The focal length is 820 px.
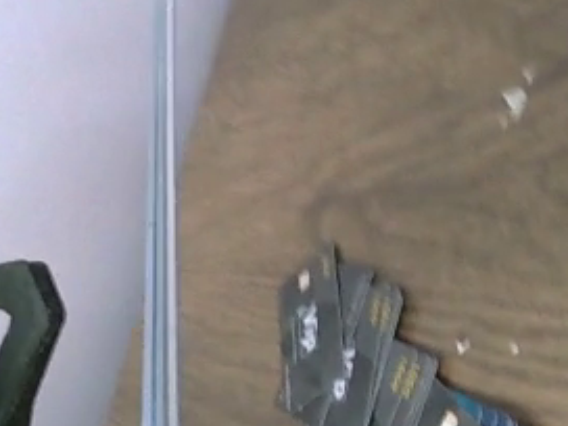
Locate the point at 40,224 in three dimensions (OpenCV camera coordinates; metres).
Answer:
(-0.209, 0.009, 0.681)

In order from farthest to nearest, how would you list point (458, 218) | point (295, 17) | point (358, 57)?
point (295, 17), point (358, 57), point (458, 218)

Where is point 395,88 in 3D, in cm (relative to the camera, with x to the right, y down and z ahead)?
(6.0, -6.8, 47.3)

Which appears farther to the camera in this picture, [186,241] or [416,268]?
[186,241]

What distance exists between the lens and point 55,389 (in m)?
0.682

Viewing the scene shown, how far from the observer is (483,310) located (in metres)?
0.362

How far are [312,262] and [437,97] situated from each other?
0.368 feet

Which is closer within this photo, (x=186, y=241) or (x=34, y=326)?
(x=34, y=326)

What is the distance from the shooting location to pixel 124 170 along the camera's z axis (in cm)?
72.5

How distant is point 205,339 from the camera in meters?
0.550

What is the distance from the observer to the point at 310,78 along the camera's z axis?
55.6 centimetres

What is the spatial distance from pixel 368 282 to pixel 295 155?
0.457 ft

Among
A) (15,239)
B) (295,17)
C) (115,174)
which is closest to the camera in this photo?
(295,17)

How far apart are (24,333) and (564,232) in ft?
0.777

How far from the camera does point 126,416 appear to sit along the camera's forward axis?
0.608m

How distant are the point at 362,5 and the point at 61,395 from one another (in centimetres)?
40.5

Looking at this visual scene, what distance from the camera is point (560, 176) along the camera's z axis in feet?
1.166

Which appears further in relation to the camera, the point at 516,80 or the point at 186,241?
the point at 186,241

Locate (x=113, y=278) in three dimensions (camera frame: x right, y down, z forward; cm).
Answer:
(-15.2, 5.9, 71.5)

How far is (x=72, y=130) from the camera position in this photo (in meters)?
0.701

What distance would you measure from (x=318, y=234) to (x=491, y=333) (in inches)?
5.92

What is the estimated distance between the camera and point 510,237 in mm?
365

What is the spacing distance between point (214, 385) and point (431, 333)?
0.612ft
